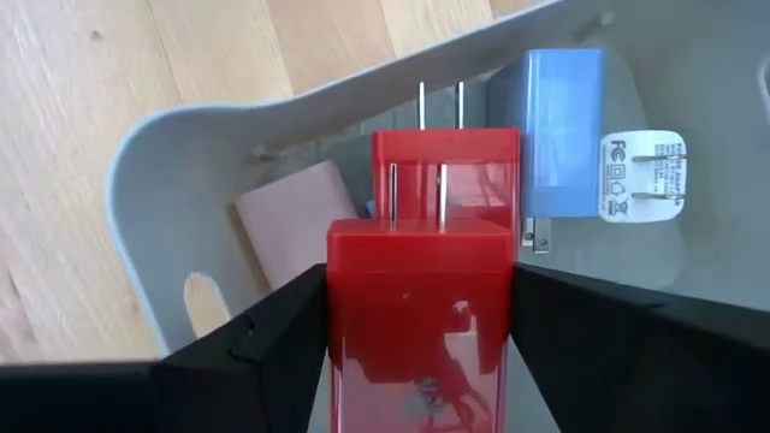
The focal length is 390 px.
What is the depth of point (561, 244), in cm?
17.9
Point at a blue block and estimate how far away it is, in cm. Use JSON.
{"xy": [566, 111], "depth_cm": 12.7}
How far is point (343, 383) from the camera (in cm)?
9.4
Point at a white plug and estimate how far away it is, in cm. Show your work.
Pixel: (645, 181)
Opposite edges: (642, 130), (642, 223)
Span in pixels = 223 - 130 = 93 px
True span: about 3.1 cm
Depth = focal length * true span / span in pixels = 390 * 3.1 / 93 = 13.0 cm
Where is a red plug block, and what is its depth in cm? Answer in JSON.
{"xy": [422, 306], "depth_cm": 9.2}
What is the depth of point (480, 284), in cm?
9.2
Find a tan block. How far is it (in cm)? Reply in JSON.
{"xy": [294, 217], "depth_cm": 15.3}
